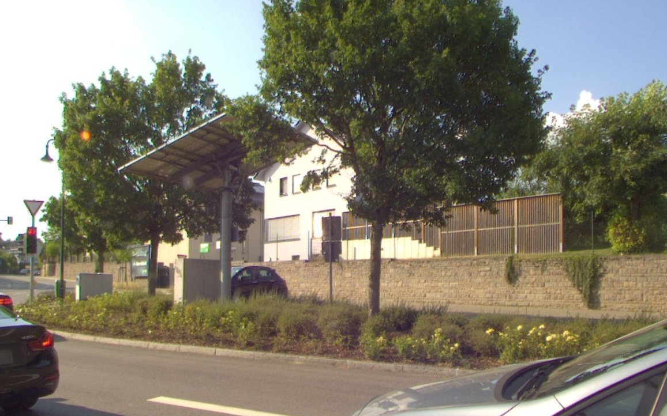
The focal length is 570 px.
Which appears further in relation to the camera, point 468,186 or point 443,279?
point 443,279

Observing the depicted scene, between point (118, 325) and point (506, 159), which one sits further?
point (118, 325)

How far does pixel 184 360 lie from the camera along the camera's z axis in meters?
9.94

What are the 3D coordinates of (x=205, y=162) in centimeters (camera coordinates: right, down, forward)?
(-344, -116, 1524)

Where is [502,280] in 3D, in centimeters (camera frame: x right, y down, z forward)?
(712, 298, 2390)

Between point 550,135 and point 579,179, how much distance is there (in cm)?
1255

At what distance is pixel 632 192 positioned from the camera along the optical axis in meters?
20.6

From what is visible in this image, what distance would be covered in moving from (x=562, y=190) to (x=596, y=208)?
2.09 meters

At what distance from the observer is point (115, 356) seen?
10.3 metres

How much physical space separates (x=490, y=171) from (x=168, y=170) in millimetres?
9160

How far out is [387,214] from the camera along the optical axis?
12.4 metres

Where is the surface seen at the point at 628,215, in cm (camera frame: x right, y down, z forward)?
(1128, 32, 2217)

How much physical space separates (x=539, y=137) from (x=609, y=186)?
11439 mm

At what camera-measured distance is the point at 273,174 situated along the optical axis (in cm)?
4429

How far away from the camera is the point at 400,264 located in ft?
92.2

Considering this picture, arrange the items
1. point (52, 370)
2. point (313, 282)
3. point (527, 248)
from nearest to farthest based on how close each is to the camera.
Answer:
point (52, 370)
point (527, 248)
point (313, 282)

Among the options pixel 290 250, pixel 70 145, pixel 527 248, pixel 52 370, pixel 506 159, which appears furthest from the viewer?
pixel 290 250

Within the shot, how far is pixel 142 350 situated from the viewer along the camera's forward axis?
11242mm

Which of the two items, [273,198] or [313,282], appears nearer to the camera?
[313,282]

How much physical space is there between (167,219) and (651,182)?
17214 millimetres

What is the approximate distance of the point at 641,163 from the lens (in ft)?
64.7

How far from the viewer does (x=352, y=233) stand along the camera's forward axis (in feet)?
114

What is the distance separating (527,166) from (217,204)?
1126 centimetres
